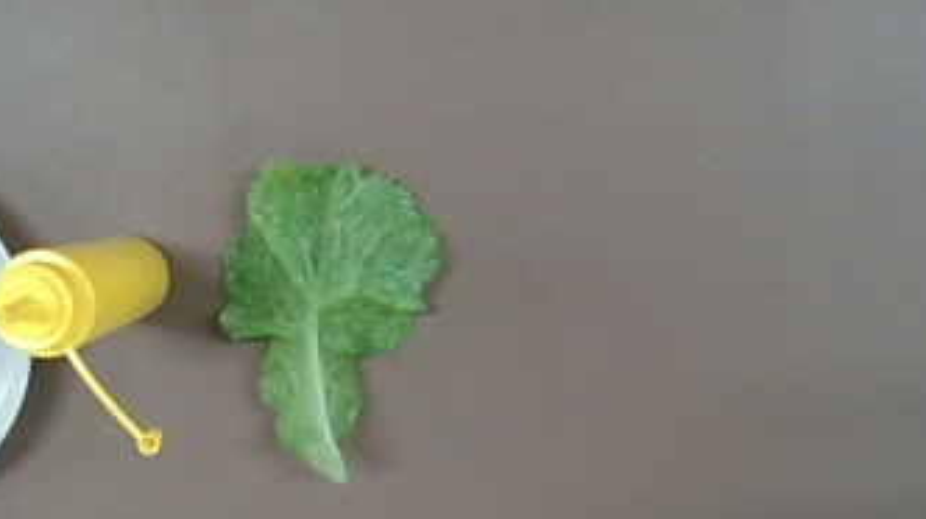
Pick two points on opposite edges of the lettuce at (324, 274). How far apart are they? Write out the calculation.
Physical span ≈ 14.1 cm
Edges: (265, 405), (372, 172)
Apparent span = √((372 − 265)² + (405 − 172)²) = 256 px
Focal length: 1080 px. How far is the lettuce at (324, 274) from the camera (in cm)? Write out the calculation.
Distance from the camera = focal length × physical span / apparent span = 1080 × 14.1 / 256 = 59.5 cm
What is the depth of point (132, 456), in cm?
62.7
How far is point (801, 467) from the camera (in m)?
0.603
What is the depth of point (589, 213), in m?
0.590
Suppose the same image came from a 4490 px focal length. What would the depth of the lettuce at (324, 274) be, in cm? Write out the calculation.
Distance from the camera = focal length × physical span / apparent span = 4490 × 14.1 / 256 = 247.3 cm
